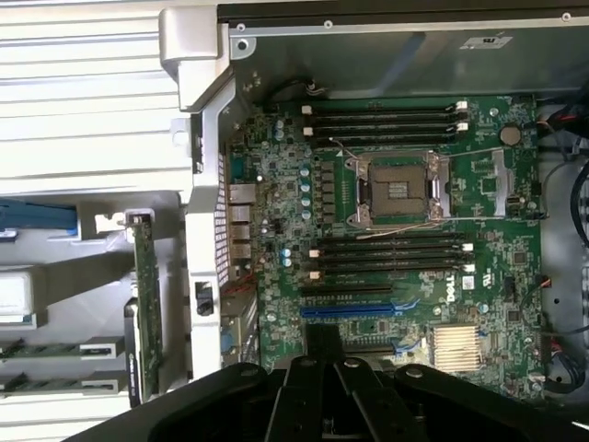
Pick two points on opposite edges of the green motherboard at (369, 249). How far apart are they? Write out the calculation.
Real size ≈ 28.8 cm
Edge pixels: (249, 251), (540, 248)
Size in pixels = √((540 - 249)² + (251 - 248)²) = 291 px
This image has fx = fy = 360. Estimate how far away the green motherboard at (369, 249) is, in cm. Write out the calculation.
Distance from the camera = focal length × real size / size in pixels = 360 × 28.8 / 291 = 35.6 cm
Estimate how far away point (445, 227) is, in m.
0.357
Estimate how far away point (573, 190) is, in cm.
32.4
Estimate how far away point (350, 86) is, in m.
0.334
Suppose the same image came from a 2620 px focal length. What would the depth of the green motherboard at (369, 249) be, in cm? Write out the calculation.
Distance from the camera = focal length × real size / size in pixels = 2620 × 28.8 / 291 = 259.3 cm
